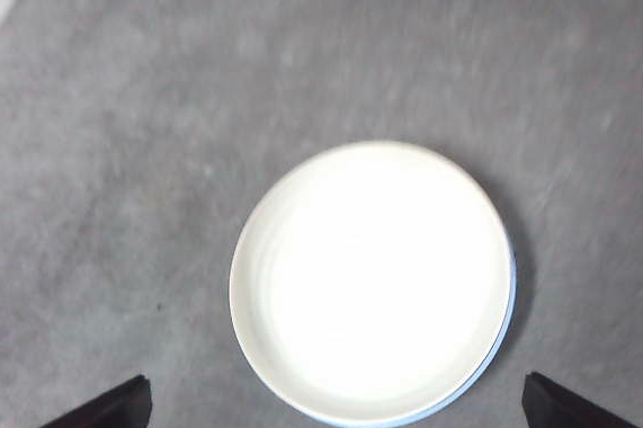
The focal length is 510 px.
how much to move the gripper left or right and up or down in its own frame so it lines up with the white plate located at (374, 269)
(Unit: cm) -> 2.8 centimetres right and 6.6 centimetres down
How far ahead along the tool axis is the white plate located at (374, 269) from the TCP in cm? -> roughly 24.9 centimetres
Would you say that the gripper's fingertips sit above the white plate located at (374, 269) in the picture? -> no
